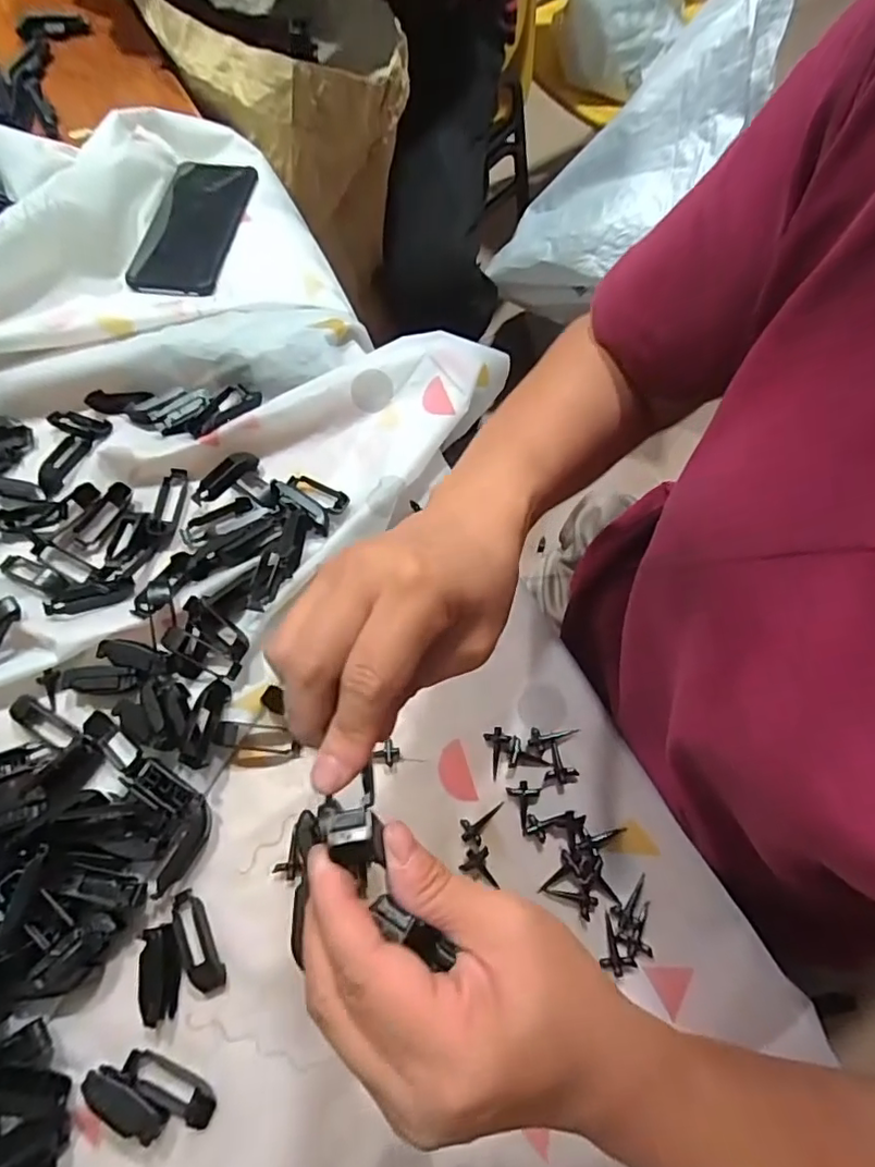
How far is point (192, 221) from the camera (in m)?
0.532
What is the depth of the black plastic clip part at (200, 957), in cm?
36.2
